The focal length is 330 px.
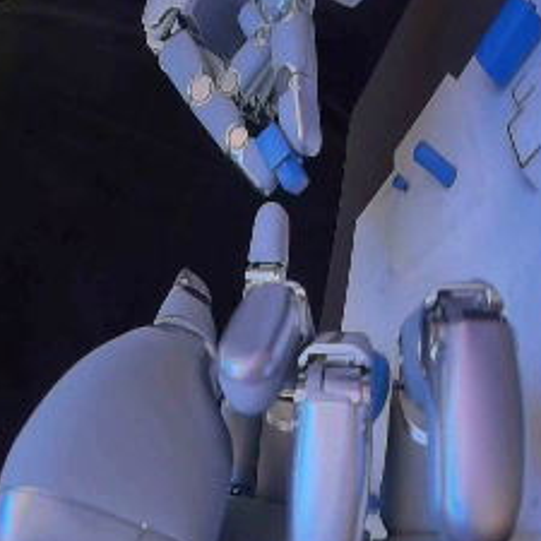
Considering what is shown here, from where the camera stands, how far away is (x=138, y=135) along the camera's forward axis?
2.688 ft

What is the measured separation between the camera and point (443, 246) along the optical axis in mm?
252

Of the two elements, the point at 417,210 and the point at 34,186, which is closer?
the point at 417,210

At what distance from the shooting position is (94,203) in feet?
2.335

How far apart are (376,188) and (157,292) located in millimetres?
468

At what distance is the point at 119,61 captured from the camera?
924mm

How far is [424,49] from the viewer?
1.361ft

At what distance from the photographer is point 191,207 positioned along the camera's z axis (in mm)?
772

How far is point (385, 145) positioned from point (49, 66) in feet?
3.509

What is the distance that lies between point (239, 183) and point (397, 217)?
0.552m

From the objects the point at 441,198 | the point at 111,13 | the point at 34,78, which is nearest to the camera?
the point at 441,198

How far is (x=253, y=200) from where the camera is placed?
2.702 ft

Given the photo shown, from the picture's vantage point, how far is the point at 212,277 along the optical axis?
718 millimetres

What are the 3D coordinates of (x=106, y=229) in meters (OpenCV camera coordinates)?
(-0.376, -0.082, 0.694)

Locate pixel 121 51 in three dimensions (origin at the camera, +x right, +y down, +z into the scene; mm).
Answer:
(-474, -611, 947)

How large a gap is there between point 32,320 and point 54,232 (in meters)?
0.185

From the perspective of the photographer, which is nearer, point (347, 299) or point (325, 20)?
point (347, 299)

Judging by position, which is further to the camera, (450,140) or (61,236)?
(61,236)

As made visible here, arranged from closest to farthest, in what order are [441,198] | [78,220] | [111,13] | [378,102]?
1. [441,198]
2. [378,102]
3. [78,220]
4. [111,13]

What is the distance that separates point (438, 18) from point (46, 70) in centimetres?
110.4

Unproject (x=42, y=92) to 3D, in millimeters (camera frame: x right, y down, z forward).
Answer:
(-692, -476, 813)

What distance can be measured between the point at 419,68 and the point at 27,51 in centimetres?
123.7

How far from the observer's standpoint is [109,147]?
783 millimetres
